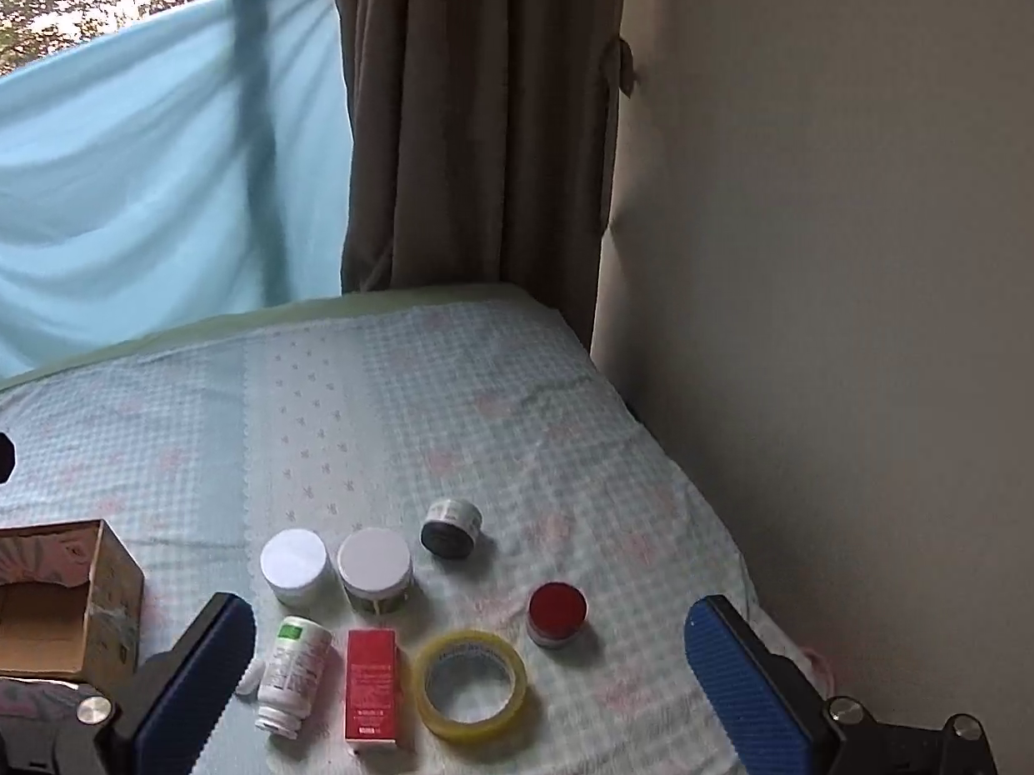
Seen from the camera, does the blue cloth located at (114, 177) have to move closer or farther to get over to the small black jar located at (452, 526)?
A. farther
B. closer
=> B
The red box located at (372, 684) is the destination. Which way should the blue cloth located at (114, 177) be pushed: left or right?
A. right
B. left
=> A
Using the small black jar located at (452, 526) as the anchor, which vertical direction in the image is the white pill bottle? Select up or down.
A. up
B. down
=> B
quick one: in the image, would the small black jar located at (452, 526) go down or up to get to the red box located at (372, 684)?
A. down
B. up
=> A
right or left: where does the white pill bottle have to go to get to the small black jar located at (452, 526)?
A. left
B. right
=> B
The red box located at (372, 684): which way does the red-lidded jar located at (556, 612) have to move to get there, right or left?
A. left
B. right
=> A
From the viewpoint of the camera, is the blue cloth located at (114, 177) to the right or left of the yellow tape roll?
A. left
B. right
=> A
Does the blue cloth located at (114, 177) lie closer to the camera than the yellow tape roll, or farther from it?
A. farther
B. closer
=> A
